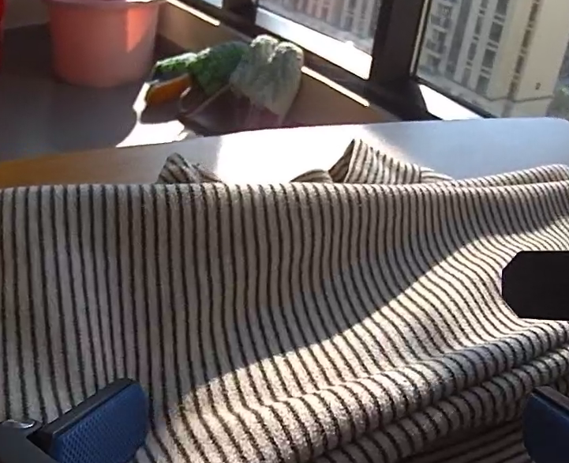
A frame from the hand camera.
| distance camera to the spot at (x=552, y=30) | 100 cm |
| measured depth of the spot at (x=295, y=237) | 18 cm |
| viewer distance to the spot at (x=346, y=144) | 33 cm |
| far object the spot at (x=213, y=277) vs the spot at (x=11, y=46) | the spot at (x=11, y=46) |
| camera-to-spot at (x=293, y=5) distance | 161 cm |
| the spot at (x=552, y=30) ↔ the spot at (x=109, y=56) distance | 126 cm |
| sensor-to-spot at (x=109, y=56) distance | 169 cm |
| the spot at (x=295, y=237) distance from the spot at (x=293, y=5) | 157 cm |
